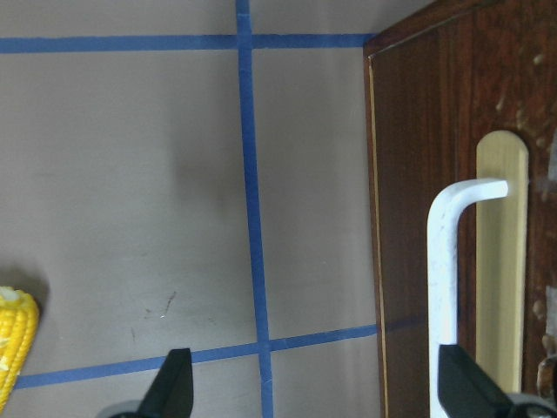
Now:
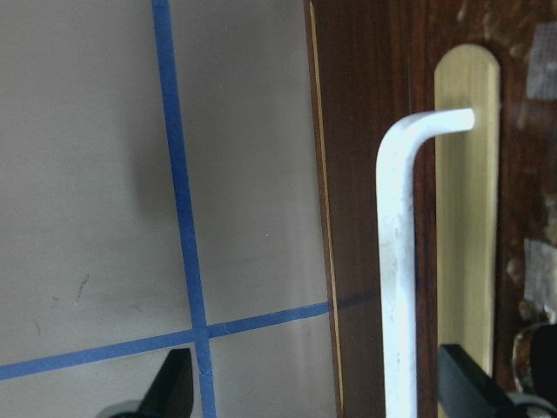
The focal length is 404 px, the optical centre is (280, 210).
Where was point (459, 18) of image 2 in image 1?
[498, 109]
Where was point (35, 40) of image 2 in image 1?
[146, 102]
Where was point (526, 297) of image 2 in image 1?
[547, 332]
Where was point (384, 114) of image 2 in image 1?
[433, 170]
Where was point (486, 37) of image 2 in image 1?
[519, 128]
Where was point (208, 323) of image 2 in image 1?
[270, 338]
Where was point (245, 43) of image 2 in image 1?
[312, 100]
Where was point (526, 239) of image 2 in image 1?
[547, 286]
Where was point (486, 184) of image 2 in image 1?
[517, 240]
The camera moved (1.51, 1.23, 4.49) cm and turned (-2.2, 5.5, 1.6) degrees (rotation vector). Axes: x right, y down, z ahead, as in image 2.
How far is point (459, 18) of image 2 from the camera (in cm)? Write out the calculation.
Same point in image 1: (498, 109)
Lens distortion: small
Corrected for the turn = (498, 109) rotated by (2.2, -5.5, -1.6) degrees = (449, 92)
Parallax in y = 92 − 18 = 74 px
Pixels from centre = 92 − 210 = -118 px
Depth = (focal length × move down − pixels from centre × move ahead) ÷ parallax = (404 × 1.23 − (-118) × 4.49) ÷ 74 = (496.92 − (-529.82)) ÷ 74 = 1026.74 ÷ 74 = 13.9 cm
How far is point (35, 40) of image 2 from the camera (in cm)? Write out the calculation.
Same point in image 1: (146, 102)
Lens distortion: small
Corrected for the turn = (146, 102) rotated by (2.2, -5.5, -1.6) degrees = (96, 85)
Parallax in x = 96 − 35 = 61 px
Pixels from centre = 96 − 280 = -184 px
Depth = (focal length × move right − pixels from centre × move ahead) ÷ parallax = (404 × 1.51 − (-184) × 4.49) ÷ 61 = (610.04 − (-826.16)) ÷ 61 = 1436.2 ÷ 61 = 23.5 cm
